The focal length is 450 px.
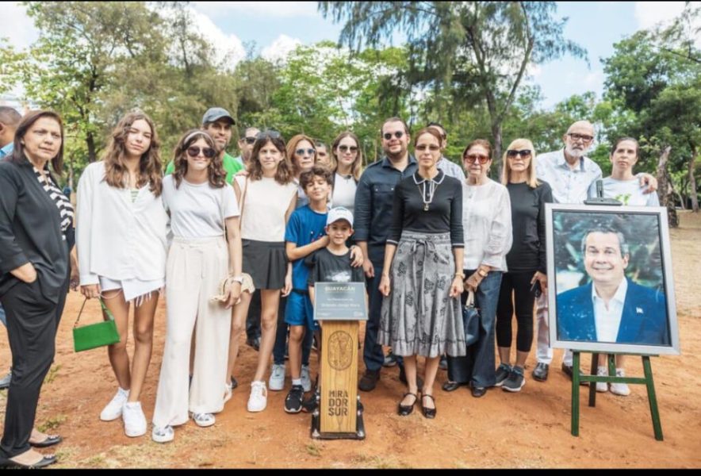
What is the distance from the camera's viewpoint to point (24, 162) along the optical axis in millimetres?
2840

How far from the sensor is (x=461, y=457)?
3.11 metres

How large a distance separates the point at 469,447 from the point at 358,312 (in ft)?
4.11

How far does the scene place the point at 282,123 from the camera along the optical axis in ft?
73.5

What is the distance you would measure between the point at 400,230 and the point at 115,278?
2181mm

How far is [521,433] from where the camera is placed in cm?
346

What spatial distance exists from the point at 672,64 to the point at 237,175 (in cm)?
2533

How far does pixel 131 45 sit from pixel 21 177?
22480 mm

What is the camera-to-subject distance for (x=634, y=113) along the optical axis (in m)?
22.9

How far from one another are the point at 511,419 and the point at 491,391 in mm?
499

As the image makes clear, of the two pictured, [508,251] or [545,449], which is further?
[508,251]

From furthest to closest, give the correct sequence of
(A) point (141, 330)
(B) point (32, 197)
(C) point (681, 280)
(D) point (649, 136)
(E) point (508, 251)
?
1. (D) point (649, 136)
2. (C) point (681, 280)
3. (E) point (508, 251)
4. (A) point (141, 330)
5. (B) point (32, 197)

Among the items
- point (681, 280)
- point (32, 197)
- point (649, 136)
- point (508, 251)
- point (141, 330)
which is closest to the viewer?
point (32, 197)

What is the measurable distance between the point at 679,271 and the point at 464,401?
31.4 feet

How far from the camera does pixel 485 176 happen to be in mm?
3984

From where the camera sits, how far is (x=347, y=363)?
3314 mm

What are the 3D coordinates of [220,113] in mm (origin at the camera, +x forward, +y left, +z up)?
(4418, 1270, 1215)

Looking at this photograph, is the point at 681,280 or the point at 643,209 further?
the point at 681,280

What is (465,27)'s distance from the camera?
50.2ft

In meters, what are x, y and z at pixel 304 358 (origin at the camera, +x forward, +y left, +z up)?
(4.17, 0.42, -1.11)

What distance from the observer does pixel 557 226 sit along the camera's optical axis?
3730 mm

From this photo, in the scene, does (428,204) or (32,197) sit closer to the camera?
(32,197)

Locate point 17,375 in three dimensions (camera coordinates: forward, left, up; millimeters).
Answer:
(2801, 2065, -854)
